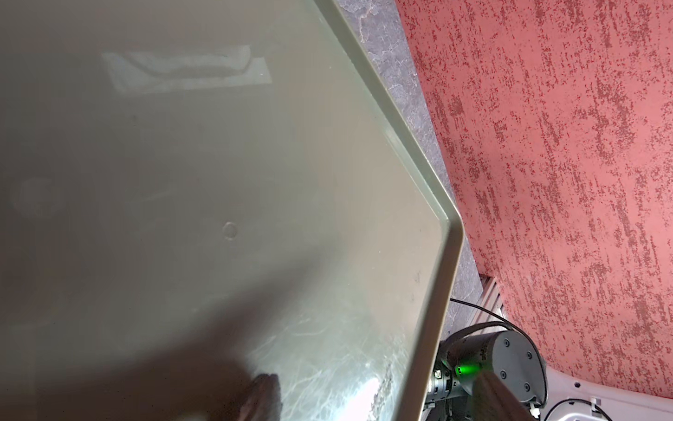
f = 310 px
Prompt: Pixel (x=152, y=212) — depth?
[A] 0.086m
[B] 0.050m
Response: A

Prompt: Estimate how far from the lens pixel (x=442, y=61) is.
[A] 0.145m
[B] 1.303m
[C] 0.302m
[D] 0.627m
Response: D

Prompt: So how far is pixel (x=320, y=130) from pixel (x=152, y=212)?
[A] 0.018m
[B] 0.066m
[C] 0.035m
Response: B

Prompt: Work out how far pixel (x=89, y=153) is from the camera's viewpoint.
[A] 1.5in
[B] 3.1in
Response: B

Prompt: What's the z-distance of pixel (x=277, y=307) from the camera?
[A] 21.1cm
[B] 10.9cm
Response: B

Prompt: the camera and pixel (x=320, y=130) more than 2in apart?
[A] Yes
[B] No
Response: A

